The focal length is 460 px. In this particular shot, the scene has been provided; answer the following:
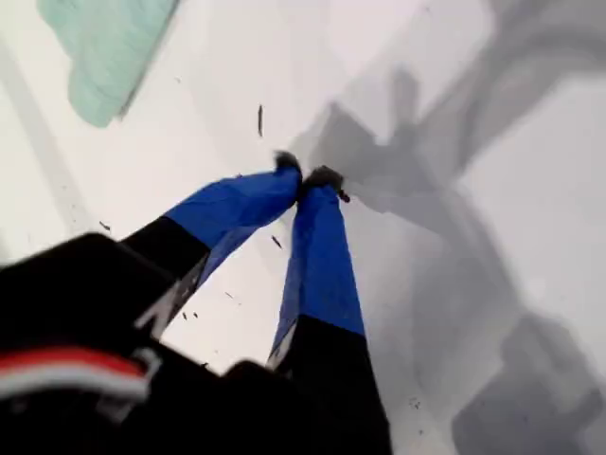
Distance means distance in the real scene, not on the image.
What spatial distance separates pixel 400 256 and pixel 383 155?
33 millimetres

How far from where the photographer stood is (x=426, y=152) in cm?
13.5

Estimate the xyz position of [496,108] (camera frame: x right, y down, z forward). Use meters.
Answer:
(0.051, -0.031, 0.121)

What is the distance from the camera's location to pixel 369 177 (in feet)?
0.487

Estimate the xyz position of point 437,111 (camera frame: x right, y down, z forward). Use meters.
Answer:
(0.038, -0.032, 0.130)

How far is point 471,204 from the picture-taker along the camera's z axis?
132 mm

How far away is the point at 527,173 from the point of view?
0.397 ft

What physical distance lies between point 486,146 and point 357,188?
1.65 inches

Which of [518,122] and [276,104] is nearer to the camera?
[518,122]

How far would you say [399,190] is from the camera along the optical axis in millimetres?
144

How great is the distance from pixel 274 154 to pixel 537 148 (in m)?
0.086

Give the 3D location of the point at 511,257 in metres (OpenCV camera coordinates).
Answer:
(0.059, 0.008, 0.130)

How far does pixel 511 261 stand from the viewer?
130mm

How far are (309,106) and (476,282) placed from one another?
3.03 inches

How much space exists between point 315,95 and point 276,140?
0.023 metres

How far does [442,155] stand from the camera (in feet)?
0.435

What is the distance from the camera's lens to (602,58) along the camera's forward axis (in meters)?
0.105

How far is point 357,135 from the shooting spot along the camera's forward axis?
14.7 cm

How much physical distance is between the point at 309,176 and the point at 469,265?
6.0 cm
